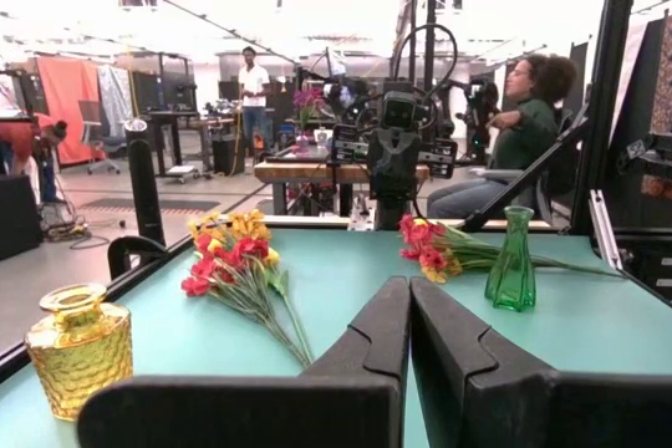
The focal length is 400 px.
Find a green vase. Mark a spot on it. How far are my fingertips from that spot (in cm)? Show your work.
Where the fingertips would meet: at (412, 298), depth ≈ 11.0 cm
Green vase: at (512, 278), depth ≈ 52.7 cm
Ahead = object depth − fingertip depth = 52.7 − 11.0 = 41.7 cm
Right of the fingertips ≈ 16.9 cm
Down from the fingertips ≈ 4.7 cm
Distance = √(ahead² + right² + down²) = √(41.7² + 16.9² + 4.7²) = 45.2 cm
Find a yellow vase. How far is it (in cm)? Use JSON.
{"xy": [77, 341], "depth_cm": 31.3}
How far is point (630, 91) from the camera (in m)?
3.01
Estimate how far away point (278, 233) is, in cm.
80.6
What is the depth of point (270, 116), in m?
5.03
